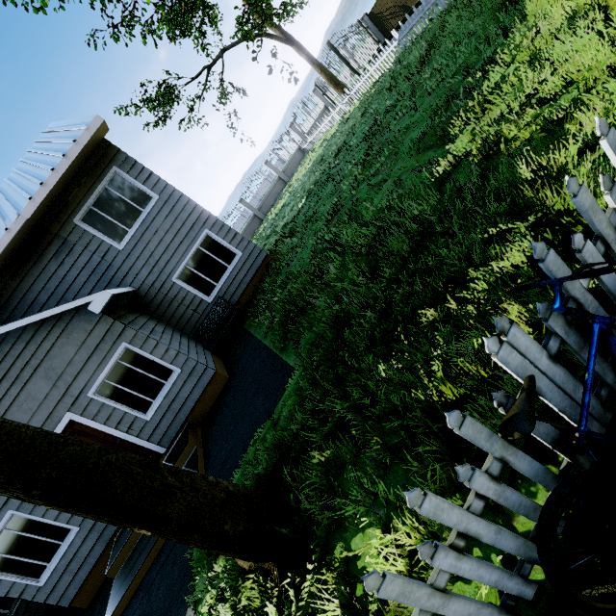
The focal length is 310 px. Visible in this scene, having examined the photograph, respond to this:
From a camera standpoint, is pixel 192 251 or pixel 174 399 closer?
pixel 174 399

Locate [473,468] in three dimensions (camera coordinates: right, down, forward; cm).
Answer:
(76, 73, 141)

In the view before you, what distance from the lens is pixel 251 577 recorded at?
128 inches

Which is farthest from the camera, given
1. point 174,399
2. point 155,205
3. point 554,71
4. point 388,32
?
point 388,32

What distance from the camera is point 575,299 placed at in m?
1.56

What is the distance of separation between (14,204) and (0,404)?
5914 millimetres

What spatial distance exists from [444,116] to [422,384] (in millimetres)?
5117

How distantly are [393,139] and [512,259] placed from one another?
6.16m

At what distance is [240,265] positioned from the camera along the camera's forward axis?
10.6m

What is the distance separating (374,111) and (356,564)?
497 inches

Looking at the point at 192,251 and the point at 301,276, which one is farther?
the point at 192,251

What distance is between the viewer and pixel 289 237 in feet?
35.2

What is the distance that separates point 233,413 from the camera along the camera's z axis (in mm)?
6328

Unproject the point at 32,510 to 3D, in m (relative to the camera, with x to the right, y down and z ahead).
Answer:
(-5.82, 4.27, 6.50)

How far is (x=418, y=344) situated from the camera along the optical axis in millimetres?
3105

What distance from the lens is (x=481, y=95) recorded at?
15.1 feet

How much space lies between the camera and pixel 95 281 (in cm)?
908

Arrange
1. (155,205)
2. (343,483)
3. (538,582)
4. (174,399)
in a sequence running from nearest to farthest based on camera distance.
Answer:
(538,582), (343,483), (174,399), (155,205)

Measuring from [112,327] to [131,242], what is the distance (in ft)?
12.1

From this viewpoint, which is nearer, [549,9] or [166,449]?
[549,9]

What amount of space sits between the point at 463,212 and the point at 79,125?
406 inches

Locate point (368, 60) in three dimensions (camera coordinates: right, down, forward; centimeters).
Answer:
(472, -1945, 2417)

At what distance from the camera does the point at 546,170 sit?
292cm
